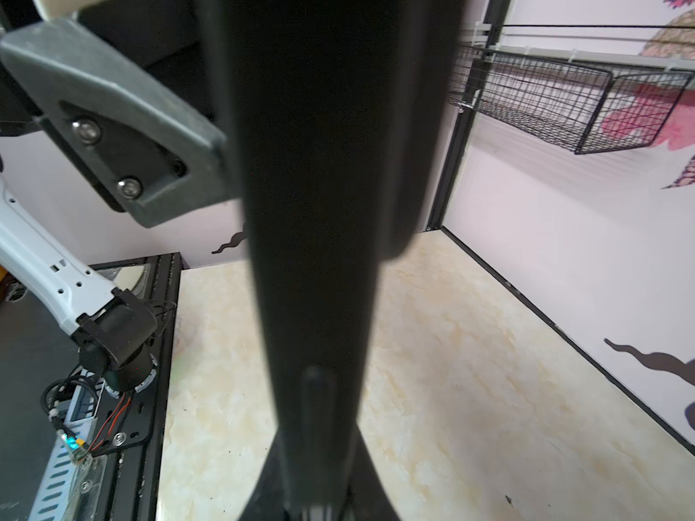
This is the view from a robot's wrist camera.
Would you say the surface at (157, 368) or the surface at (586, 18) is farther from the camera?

surface at (586, 18)

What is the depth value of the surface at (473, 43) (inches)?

25.7

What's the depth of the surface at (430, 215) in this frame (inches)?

36.3

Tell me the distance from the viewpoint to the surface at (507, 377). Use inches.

20.8

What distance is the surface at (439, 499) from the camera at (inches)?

15.1

